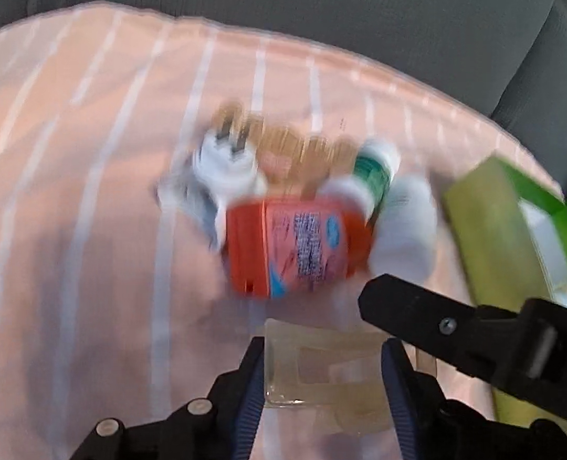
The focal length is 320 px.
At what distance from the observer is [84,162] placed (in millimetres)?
176

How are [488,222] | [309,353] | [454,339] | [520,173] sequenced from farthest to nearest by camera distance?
[520,173], [488,222], [309,353], [454,339]

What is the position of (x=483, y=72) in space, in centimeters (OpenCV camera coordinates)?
(26.6, -23.4, 34.9)

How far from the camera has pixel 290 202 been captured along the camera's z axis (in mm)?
156

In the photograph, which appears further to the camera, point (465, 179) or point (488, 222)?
point (465, 179)

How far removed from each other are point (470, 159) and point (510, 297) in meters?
0.209

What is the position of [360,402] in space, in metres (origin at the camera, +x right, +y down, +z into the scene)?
(0.032, 0.074, 0.122)

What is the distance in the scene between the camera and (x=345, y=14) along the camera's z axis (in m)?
0.279

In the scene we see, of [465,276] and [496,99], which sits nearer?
[465,276]

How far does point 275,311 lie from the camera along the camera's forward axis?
0.173 meters

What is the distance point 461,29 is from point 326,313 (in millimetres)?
368

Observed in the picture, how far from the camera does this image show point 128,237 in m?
0.167

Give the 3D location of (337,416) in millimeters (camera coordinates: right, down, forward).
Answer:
(21, 78, 118)

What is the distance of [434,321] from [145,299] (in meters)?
0.136

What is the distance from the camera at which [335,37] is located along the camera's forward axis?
30.0cm

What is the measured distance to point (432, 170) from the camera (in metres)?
0.294

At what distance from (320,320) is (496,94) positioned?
0.467 meters

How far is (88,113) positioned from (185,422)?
0.733 ft

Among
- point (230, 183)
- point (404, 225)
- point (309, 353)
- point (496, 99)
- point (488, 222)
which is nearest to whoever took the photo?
point (309, 353)

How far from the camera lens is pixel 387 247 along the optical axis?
0.192 m

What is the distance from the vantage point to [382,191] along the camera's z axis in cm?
21.4

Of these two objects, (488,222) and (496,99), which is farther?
(496,99)

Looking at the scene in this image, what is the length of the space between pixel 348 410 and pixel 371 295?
54 millimetres
